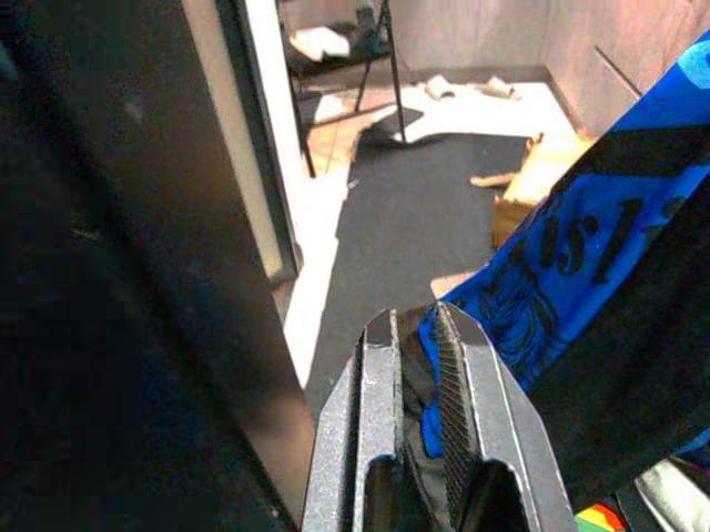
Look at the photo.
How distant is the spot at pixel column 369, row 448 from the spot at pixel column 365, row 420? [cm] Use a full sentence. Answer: The spot at pixel column 369, row 448 lies at a distance from the spot at pixel column 365, row 420 of about 0.5 centimetres.
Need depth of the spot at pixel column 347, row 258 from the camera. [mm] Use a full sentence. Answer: The camera sees the spot at pixel column 347, row 258 at a depth of 1224 millimetres.
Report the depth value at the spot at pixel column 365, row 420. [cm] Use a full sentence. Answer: The camera sees the spot at pixel column 365, row 420 at a depth of 7.5 centimetres.
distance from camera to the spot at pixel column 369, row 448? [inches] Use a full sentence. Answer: Along the camera's viewing axis, the spot at pixel column 369, row 448 is 2.8 inches out.
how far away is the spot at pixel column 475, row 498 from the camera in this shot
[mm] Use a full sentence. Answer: The distance from the camera to the spot at pixel column 475, row 498 is 71 millimetres.
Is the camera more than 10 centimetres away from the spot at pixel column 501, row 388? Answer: No.
